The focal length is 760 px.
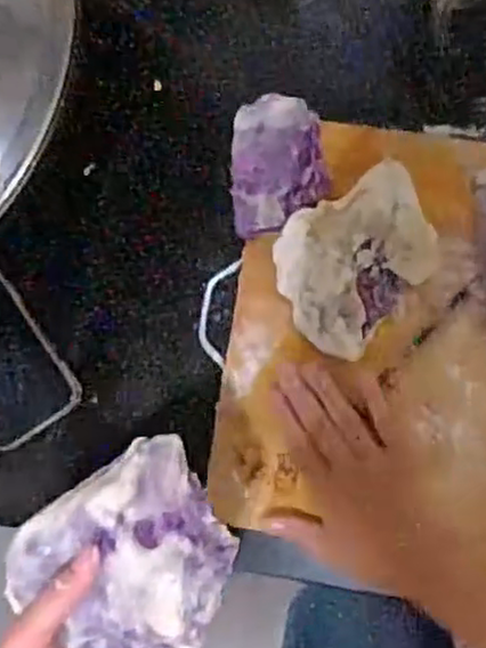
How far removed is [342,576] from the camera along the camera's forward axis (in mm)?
512

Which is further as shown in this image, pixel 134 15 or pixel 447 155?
pixel 134 15

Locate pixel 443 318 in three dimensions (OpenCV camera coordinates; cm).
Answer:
(14.2, -0.3, 52.1)

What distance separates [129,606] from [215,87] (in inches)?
15.47

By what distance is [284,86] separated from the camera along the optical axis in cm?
62.1

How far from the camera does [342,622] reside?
1.670 ft

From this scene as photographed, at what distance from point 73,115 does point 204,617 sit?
37.2 cm

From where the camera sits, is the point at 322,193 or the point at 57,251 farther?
the point at 57,251

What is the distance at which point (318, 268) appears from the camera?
53.5cm

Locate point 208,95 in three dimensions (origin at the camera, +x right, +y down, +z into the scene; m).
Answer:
(-0.025, -0.184, 0.619)

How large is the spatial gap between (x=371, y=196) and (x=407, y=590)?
271 millimetres

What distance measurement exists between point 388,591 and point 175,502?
0.620 ft

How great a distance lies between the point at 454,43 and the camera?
22.50 inches

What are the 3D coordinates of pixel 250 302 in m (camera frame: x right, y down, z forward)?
(0.007, -0.015, 0.549)

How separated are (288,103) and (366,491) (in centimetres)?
28.3

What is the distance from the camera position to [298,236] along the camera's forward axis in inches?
21.22

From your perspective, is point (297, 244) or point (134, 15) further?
point (134, 15)

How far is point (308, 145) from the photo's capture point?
21.43 inches

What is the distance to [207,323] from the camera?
57.4 cm

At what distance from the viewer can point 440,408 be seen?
0.516 metres

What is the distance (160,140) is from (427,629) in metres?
0.413
